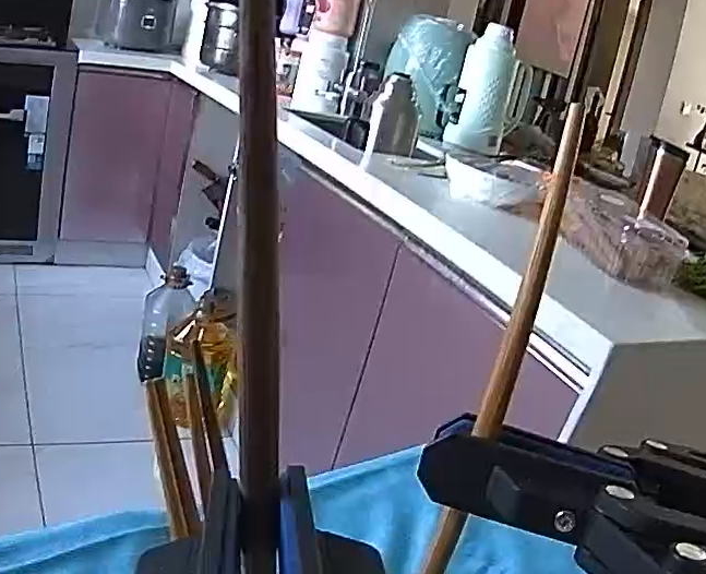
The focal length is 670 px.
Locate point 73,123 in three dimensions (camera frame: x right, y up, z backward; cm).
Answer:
(-92.7, 56.4, -208.6)

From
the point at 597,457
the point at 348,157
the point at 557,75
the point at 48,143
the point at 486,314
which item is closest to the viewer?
the point at 597,457

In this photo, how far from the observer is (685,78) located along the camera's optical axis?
4371mm

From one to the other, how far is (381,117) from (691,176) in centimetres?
150.4

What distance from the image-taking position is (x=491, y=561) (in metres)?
0.449

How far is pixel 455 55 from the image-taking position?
1.579 meters

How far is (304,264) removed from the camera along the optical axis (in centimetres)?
134.9

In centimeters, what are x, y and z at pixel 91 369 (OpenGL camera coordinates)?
(-73.0, -23.0, -177.6)

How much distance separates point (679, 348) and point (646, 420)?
10.4cm

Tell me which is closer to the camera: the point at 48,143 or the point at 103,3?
the point at 48,143

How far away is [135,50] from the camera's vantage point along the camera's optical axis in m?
2.199

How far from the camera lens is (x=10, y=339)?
70.47 inches

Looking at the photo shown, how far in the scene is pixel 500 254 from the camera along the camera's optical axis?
0.869 meters

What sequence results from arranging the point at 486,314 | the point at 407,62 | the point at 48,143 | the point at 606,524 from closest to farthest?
the point at 606,524 → the point at 486,314 → the point at 407,62 → the point at 48,143

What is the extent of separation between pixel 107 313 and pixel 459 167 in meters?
1.406

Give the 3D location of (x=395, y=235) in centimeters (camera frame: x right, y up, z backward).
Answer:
(6.8, 8.2, -106.3)

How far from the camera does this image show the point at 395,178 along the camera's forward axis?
1.133 m

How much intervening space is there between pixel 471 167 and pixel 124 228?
1.639m

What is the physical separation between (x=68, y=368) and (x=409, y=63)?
1.239 metres

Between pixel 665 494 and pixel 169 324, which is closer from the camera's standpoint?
pixel 665 494

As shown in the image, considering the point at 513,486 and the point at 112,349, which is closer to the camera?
the point at 513,486

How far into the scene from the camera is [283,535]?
10.1 cm

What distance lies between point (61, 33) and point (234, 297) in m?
1.376
